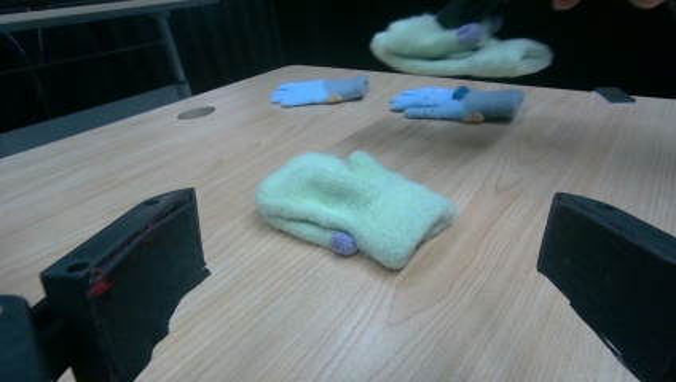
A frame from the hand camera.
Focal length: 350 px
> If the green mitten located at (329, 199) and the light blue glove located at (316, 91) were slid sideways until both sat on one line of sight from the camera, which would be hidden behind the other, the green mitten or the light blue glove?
the light blue glove
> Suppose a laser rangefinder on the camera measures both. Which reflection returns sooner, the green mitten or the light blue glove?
the green mitten
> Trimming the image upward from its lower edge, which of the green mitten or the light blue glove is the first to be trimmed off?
the green mitten
